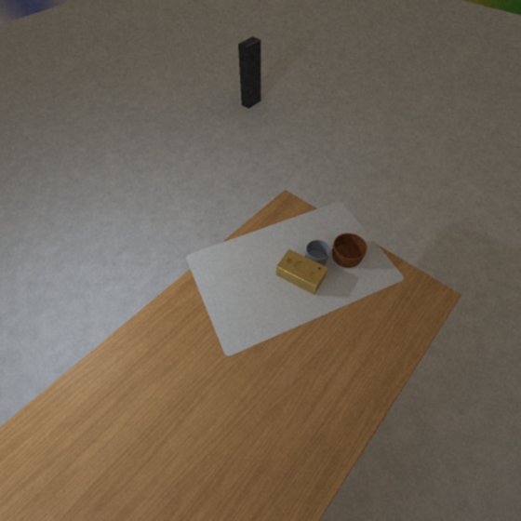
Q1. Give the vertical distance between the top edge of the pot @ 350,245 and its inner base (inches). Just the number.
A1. 2.0

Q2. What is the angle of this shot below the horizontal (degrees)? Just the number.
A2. 55

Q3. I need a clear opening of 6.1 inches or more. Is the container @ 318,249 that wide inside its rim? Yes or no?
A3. no

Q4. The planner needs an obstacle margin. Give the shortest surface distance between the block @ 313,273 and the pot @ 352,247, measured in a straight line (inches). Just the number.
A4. 2.3

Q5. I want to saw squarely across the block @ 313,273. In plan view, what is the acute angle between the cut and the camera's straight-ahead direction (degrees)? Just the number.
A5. 32

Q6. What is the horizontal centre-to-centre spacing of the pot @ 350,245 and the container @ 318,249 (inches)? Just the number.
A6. 4.1

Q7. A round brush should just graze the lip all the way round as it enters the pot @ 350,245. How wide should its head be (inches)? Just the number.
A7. 3.9

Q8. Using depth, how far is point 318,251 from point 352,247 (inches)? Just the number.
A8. 4.5

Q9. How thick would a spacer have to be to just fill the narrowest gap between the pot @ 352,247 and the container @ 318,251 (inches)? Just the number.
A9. 0.5

